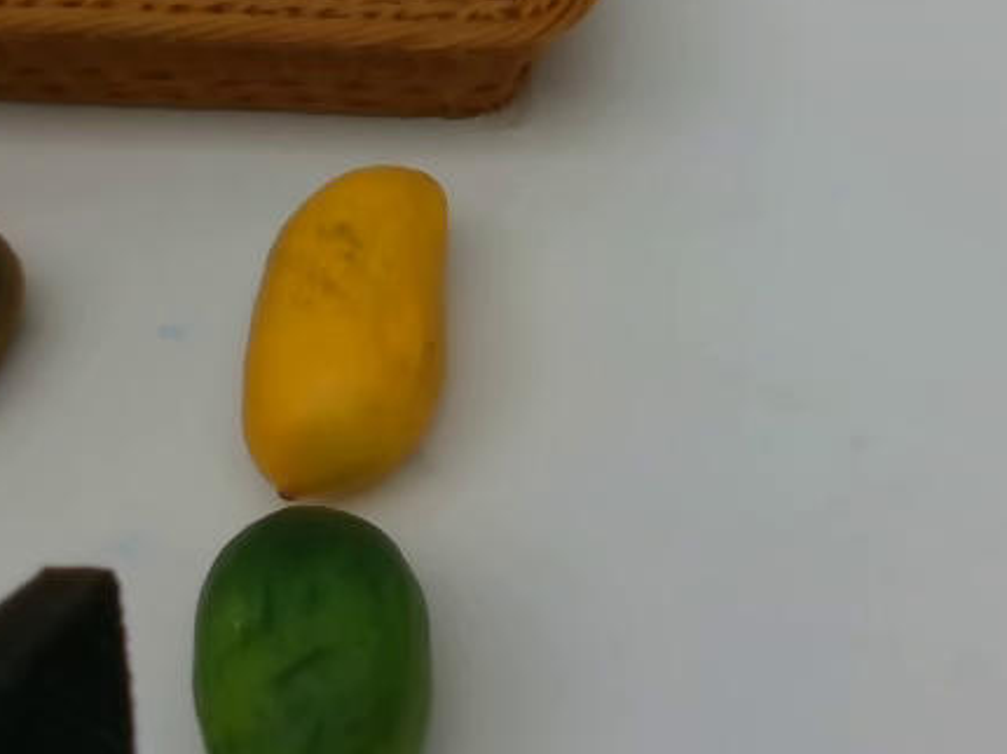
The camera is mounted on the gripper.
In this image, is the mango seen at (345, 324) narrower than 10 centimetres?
yep
